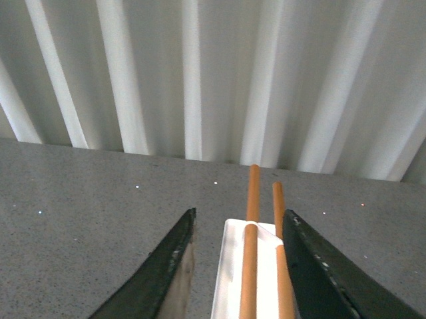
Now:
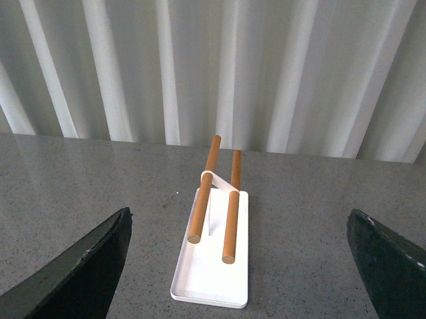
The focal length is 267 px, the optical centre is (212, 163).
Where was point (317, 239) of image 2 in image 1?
hidden
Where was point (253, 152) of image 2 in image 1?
[284, 171]
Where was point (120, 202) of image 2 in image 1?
[137, 235]
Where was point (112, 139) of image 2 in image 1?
[125, 151]
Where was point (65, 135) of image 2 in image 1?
[74, 145]
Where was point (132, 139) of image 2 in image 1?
[148, 152]
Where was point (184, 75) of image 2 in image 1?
[211, 84]
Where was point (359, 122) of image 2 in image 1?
[411, 142]
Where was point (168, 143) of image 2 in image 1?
[188, 157]
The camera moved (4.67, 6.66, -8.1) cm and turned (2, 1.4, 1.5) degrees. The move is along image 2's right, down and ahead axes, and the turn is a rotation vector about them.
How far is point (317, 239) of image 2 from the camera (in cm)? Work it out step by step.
In image 1: hidden, so can't triangulate
Estimated depth ≈ 45.9 cm
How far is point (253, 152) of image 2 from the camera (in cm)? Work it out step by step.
In image 1: (284, 171)
Lens distortion: small
Corrected for the turn = (284, 171) rotated by (-2, -1.4, -1.5) degrees = (277, 178)
Parallax in y = 178 - 152 = 26 px
Pixels from centre = 178 - 163 = 15 px
Depth = (focal length * move down - pixels from centre * move ahead) / parallax = (267 * 6.66 - 15 * (-8.1)) / 26 = (1778.22 - (-121.5)) / 26 = 1899.72 / 26 = 73.1 cm
